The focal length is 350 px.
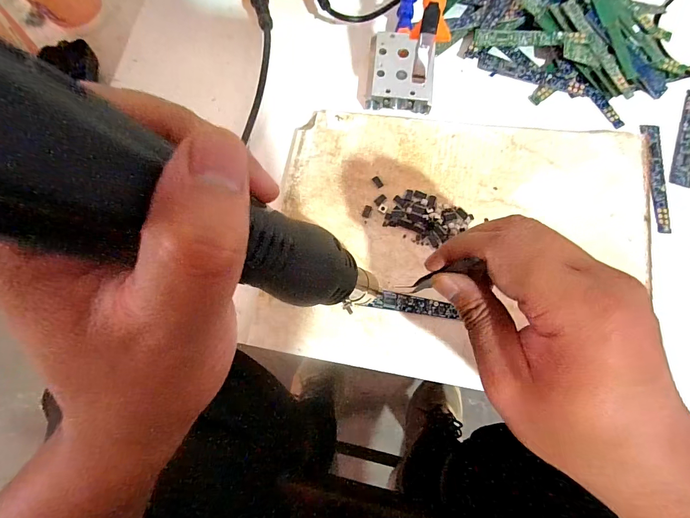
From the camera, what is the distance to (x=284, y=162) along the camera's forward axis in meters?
0.314

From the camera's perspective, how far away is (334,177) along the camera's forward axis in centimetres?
29.8

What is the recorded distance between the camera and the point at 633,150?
29.9cm

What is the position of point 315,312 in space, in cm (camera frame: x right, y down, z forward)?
(-2.2, 4.0, 27.0)

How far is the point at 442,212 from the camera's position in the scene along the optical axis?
28.7 centimetres

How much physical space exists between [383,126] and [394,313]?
0.162 m

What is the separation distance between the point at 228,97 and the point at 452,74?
0.209 m

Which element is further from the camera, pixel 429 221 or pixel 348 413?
pixel 348 413

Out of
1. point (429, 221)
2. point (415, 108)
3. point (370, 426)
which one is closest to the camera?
point (429, 221)

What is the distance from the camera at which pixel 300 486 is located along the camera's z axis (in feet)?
1.486

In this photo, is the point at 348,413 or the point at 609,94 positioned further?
the point at 348,413

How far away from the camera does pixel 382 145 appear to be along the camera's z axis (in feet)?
1.001

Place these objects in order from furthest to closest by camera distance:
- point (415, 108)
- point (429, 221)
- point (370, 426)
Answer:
point (370, 426), point (415, 108), point (429, 221)

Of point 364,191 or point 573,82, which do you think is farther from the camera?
point 573,82

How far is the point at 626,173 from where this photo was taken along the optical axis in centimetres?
29.7

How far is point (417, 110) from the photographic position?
0.317m

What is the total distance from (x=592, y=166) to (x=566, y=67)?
101 mm

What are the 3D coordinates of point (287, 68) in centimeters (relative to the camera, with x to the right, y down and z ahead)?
(-5.3, -17.6, 32.7)

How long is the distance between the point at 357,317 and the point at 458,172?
0.149 meters

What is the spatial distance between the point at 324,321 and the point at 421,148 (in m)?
0.168

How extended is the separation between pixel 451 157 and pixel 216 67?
0.770 ft

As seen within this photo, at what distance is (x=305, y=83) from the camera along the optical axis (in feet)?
1.077

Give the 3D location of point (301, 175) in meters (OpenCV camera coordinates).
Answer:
(-0.036, -0.070, 0.298)
